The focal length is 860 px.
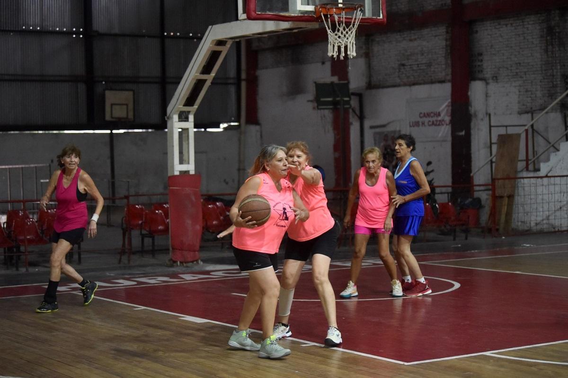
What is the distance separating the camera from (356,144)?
27688 mm

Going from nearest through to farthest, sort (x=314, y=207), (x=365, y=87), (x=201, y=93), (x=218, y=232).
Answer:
(x=314, y=207)
(x=201, y=93)
(x=218, y=232)
(x=365, y=87)

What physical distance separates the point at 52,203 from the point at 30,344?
474 inches

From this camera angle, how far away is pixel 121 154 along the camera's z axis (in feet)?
97.1

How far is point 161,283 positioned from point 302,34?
17012 mm

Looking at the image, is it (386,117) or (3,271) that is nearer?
(3,271)

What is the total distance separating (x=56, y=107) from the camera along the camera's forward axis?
28.4 meters

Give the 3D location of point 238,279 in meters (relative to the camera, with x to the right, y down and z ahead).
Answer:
(-0.72, 1.42, 13.55)

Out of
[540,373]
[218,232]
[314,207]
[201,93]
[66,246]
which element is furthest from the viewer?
[218,232]

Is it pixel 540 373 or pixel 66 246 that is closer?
pixel 540 373

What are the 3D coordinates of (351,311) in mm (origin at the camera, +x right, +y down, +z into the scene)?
(799, 1453, 10219)

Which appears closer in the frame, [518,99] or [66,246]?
[66,246]

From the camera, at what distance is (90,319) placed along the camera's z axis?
10086 millimetres

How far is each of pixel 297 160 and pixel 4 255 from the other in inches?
340

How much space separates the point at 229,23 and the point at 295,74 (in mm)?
15859

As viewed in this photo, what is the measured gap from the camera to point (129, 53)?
29.5 meters

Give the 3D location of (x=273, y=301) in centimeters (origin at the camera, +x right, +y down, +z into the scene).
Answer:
(-10, 101, 770)

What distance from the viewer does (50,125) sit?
28359 mm

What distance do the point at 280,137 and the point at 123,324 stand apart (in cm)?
2125

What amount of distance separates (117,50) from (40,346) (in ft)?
72.0

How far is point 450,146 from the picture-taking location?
2434 centimetres

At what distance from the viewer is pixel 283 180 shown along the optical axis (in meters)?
8.01

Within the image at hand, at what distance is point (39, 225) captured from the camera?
16766 millimetres
